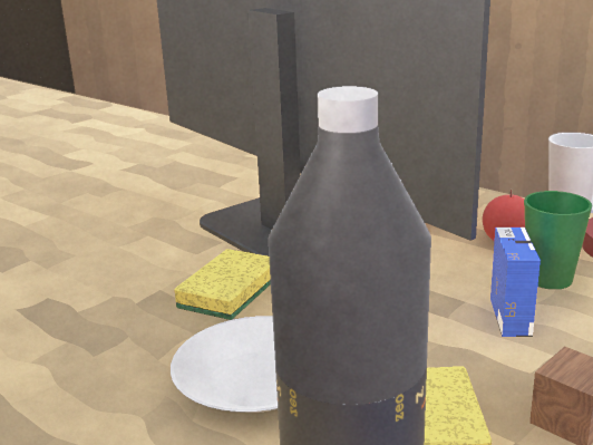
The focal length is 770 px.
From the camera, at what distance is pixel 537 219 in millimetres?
797

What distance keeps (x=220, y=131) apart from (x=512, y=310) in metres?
0.509

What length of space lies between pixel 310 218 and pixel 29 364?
46.0 centimetres

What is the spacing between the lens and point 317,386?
15.94 inches

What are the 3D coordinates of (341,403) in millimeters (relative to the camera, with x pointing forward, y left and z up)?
(404, -24, -95)

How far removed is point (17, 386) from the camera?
70.5 centimetres

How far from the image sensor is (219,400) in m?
0.658

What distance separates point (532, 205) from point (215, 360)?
1.272 feet

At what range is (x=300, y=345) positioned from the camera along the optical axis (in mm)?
401

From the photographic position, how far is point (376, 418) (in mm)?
409

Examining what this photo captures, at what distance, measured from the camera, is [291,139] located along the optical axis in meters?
0.918

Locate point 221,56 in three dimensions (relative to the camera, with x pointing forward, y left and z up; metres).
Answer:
(1.015, 0.098, 0.218)

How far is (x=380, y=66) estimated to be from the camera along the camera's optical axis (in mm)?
781

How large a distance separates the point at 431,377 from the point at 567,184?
426mm

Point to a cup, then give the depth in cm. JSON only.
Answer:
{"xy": [556, 234], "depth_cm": 79.3}

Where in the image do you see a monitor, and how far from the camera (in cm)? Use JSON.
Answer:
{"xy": [326, 27], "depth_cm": 83.2}

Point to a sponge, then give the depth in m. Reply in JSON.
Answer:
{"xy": [224, 284], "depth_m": 0.817}

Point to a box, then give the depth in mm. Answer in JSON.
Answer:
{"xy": [514, 281], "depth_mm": 718}
